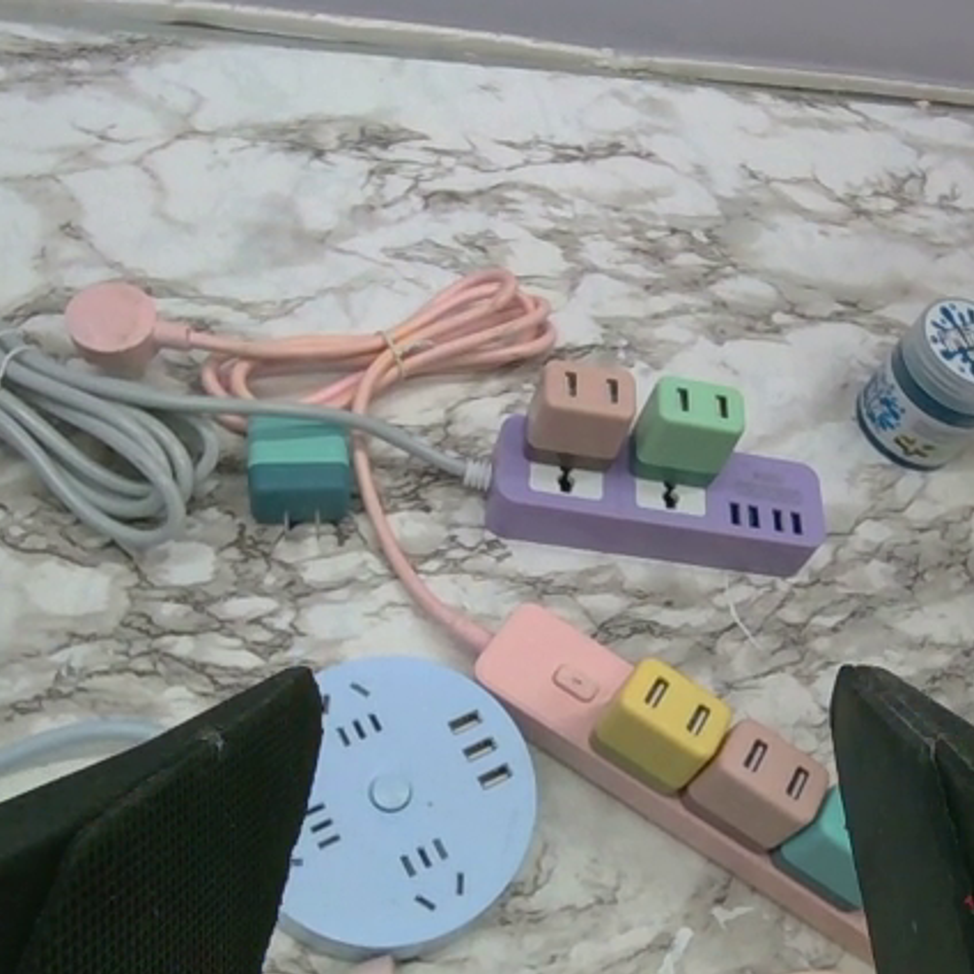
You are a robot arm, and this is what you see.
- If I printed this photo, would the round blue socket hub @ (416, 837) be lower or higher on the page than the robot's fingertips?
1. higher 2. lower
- 2.
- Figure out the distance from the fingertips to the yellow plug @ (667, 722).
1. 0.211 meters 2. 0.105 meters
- 1.
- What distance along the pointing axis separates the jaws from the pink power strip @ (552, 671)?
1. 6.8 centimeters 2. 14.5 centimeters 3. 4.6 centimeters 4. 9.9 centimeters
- 2.
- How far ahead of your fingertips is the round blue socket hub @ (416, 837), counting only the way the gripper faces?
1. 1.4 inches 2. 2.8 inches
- 2.
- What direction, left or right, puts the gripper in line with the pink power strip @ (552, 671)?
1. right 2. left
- 2.
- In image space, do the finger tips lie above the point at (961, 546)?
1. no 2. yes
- 1.
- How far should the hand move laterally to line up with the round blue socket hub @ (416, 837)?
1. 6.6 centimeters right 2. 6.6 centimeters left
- 2.
